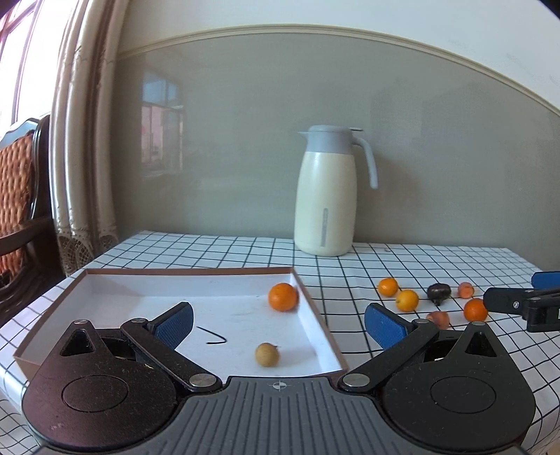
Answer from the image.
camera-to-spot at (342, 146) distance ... 49.0 cm.
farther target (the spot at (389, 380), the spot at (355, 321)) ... The spot at (355, 321).
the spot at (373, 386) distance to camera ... 5.8 cm.
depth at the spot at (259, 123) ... 59.5 cm.
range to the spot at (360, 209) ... 63.9 cm.
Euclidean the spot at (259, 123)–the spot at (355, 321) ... 49.9 cm.
